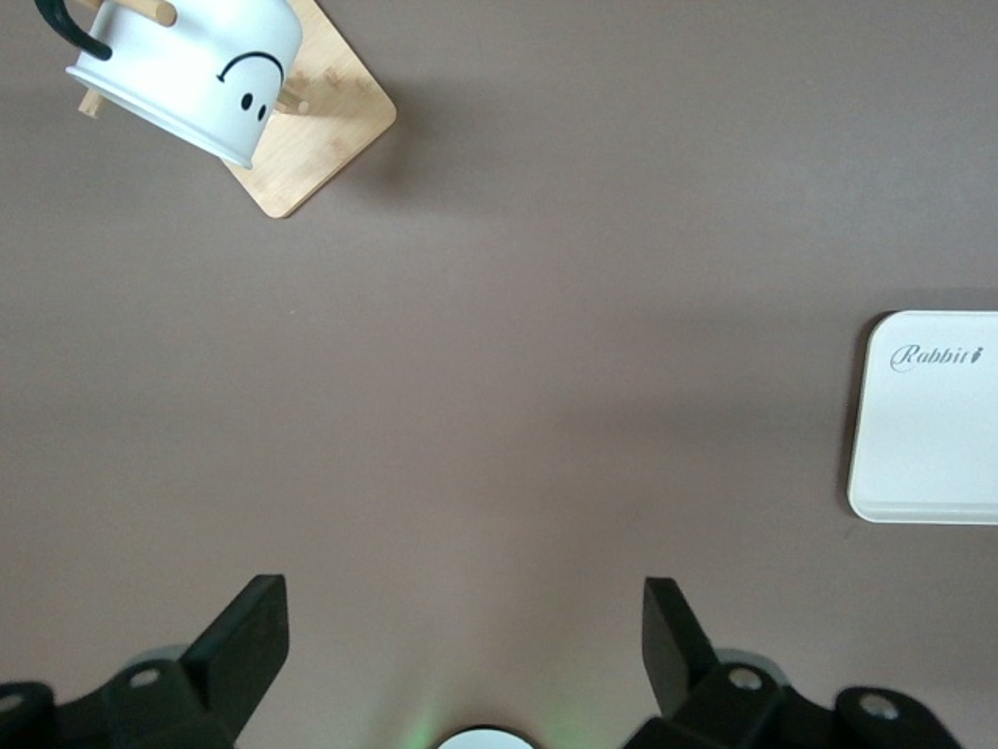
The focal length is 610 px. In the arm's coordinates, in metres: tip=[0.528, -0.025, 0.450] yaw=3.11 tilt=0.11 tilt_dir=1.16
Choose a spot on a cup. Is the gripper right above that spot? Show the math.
Cup: pixel (203, 77)
Where the gripper would land: (511, 359)
Gap right in the picture ≈ -0.142 m
Gap up in the picture ≈ 0.188 m
Picture right, in the arm's axes = (cos(yaw), sin(yaw)) = (cos(3.11), sin(3.11)) = (-1.000, 0.032)
Picture up, in the arm's axes = (-sin(yaw), cos(yaw)) = (-0.032, -1.000)
Move = gap right × picture right + gap up × picture up = -0.142 × (-1.000, 0.032) + 0.188 × (-0.032, -1.000) = (0.136, -0.193) m
New position = tip + move = (0.528, -0.025) + (0.136, -0.193) = (0.664, -0.218) m
Distance to move = √(0.136² + (-0.193)²) = 0.236 m
Lined up (within 0.02 m)? 0.236 ≥ 0.02, so no
